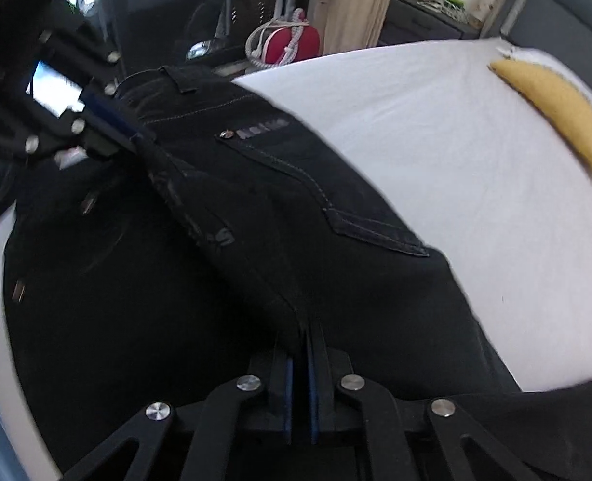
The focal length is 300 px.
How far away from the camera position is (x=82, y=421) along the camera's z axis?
105 mm

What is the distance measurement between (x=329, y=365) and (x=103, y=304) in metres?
0.136

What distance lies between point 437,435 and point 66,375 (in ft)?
0.589

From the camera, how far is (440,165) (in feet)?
0.817

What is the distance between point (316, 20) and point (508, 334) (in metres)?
1.500

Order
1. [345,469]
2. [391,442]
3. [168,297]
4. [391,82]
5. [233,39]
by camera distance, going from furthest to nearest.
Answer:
1. [233,39]
2. [391,82]
3. [168,297]
4. [345,469]
5. [391,442]

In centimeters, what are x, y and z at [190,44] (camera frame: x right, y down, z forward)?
(-53.7, -101.3, 120.6)

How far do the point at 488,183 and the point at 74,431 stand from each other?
1.276 feet

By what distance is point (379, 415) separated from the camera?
0.064 metres

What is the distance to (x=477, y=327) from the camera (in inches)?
6.37

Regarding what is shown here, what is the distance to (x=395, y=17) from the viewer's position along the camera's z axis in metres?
1.369

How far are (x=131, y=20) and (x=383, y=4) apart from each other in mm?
1316

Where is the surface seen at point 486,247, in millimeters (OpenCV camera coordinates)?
(158, 5, 210)

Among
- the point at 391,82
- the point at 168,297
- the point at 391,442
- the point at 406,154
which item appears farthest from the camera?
the point at 391,82

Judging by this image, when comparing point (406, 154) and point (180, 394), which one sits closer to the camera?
point (180, 394)

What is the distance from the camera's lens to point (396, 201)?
21.4cm

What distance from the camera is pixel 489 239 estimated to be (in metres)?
0.216

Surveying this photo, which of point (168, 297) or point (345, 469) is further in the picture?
point (168, 297)

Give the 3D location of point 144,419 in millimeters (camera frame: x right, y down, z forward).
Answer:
(-40, 47, 60)

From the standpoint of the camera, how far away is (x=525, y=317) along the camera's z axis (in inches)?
7.24

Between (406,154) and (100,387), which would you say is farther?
(406,154)

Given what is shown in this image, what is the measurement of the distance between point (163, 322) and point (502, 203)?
0.309 m

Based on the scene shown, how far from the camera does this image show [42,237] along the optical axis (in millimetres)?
159
